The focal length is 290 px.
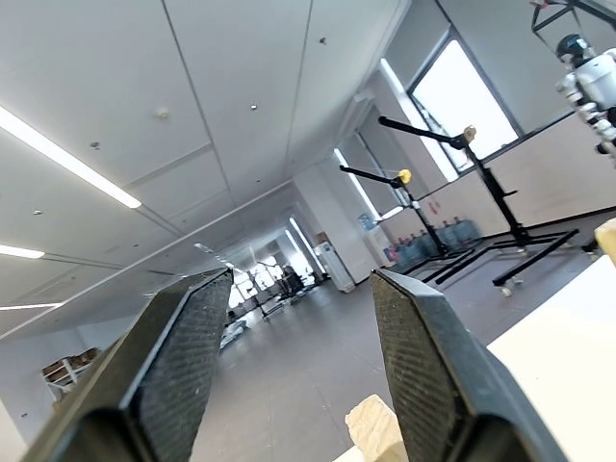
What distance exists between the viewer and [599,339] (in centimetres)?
39.7

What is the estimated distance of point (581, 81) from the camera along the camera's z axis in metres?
1.493

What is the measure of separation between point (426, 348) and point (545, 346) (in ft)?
1.697

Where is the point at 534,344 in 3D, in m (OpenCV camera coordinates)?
(0.358, 0.145, 0.462)

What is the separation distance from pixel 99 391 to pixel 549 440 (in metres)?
0.088

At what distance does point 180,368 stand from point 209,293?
0.022 m

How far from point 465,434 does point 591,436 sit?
14.71 inches

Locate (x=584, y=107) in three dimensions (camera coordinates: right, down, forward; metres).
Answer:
(1.462, -0.765, 1.526)

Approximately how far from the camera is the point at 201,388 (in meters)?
0.077

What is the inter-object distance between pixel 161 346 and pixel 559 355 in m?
0.537

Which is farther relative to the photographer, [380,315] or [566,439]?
[566,439]

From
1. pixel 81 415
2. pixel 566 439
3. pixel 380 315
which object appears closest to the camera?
pixel 81 415

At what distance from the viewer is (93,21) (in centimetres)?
161.6

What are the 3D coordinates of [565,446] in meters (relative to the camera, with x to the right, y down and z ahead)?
(0.265, 0.200, 0.296)

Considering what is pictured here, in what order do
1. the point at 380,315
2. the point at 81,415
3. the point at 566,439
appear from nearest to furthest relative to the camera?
the point at 81,415, the point at 380,315, the point at 566,439

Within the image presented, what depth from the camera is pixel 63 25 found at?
155.1cm

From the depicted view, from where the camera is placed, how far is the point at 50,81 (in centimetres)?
178.8

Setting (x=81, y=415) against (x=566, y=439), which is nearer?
(x=81, y=415)

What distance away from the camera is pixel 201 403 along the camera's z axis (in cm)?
7.9

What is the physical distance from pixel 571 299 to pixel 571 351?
14.8cm

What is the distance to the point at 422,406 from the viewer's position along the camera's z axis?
0.069 metres

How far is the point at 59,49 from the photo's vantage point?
1655mm

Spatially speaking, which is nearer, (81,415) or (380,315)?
(81,415)
